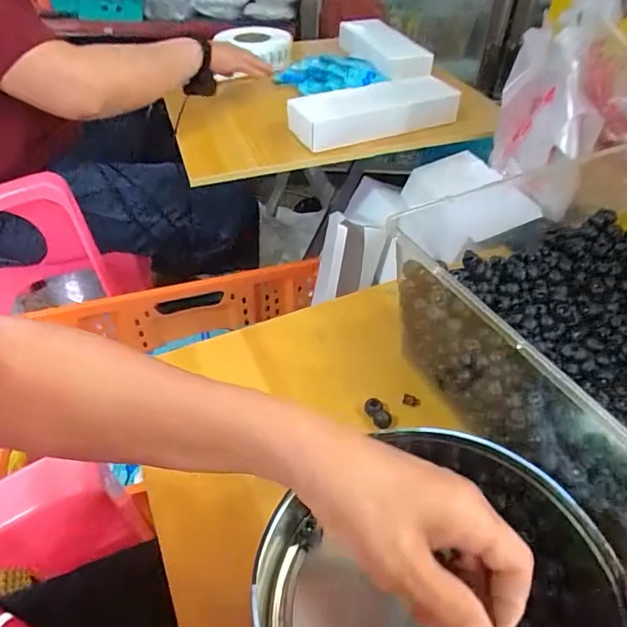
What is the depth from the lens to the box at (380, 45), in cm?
107.0
